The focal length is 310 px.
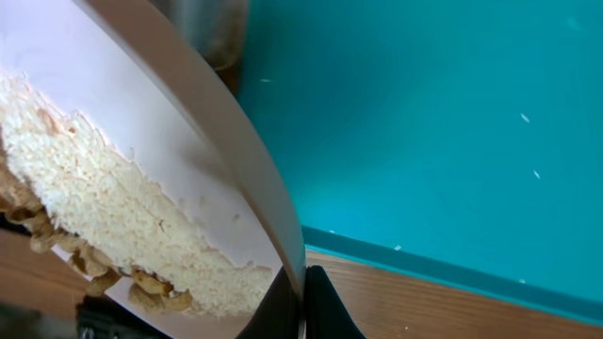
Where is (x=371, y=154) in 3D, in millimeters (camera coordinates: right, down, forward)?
(60, -14, 264)

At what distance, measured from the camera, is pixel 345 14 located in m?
0.223

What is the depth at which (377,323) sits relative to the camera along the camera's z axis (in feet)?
1.133

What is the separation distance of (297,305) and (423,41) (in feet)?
0.711

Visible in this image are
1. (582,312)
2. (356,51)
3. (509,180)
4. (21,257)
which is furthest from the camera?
(21,257)

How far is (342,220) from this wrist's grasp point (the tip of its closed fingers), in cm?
20.4

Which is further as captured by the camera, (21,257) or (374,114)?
(21,257)

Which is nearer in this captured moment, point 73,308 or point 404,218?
point 404,218

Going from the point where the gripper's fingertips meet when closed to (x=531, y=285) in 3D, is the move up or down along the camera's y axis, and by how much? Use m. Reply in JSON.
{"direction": "down", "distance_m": 0.078}

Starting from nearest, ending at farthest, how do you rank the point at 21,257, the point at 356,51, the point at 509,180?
the point at 356,51 → the point at 509,180 → the point at 21,257

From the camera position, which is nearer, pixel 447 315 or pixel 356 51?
pixel 356 51

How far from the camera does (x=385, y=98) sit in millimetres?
243

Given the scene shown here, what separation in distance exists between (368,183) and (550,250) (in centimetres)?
17.9

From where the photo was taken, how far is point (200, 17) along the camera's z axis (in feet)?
0.777

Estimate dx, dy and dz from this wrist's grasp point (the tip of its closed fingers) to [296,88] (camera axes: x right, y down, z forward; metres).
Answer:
(-0.004, -0.101, 0.154)

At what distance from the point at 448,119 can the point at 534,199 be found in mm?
107

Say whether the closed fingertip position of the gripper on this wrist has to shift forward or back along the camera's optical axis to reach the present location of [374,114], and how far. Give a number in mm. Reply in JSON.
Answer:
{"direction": "forward", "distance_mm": 154}

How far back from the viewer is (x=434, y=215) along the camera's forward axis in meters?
0.279

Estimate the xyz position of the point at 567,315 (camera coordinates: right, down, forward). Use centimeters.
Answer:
(24.9, 13.6, 28.5)

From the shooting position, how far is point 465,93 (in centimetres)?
23.3

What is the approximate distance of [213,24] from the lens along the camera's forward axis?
23.7 cm

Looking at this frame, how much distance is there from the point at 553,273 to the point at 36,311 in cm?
62.1

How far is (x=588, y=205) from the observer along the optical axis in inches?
10.08

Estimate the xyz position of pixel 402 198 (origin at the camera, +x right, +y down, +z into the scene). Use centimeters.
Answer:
(9.1, 2.5, 27.6)

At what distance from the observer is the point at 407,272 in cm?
29.4

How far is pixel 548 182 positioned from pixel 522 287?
4.40 inches

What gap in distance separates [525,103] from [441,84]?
0.065 m
